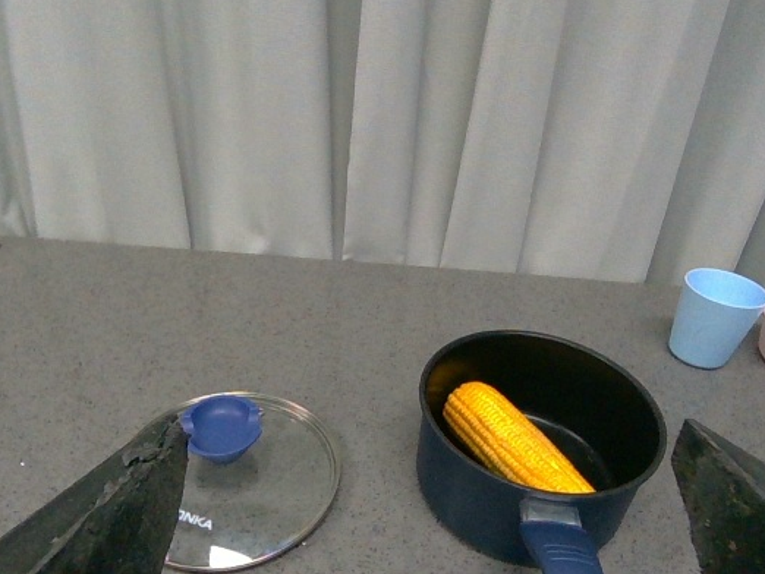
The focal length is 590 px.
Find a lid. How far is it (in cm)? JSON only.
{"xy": [249, 508], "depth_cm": 41.2}
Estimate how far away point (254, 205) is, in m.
0.716
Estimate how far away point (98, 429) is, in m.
0.474
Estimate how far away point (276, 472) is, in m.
0.442
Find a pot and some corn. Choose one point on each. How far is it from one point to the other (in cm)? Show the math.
Pot: at (592, 407), depth ≈ 45.9 cm
Corn: at (487, 422), depth ≈ 42.3 cm
Offset across the image ≈ 9.0 cm
Depth offset = 45.9 − 42.3 = 3.6 cm
Straight-line distance = √(offset across the image² + depth offset²) = √(9.0² + 3.6²) = 9.7 cm
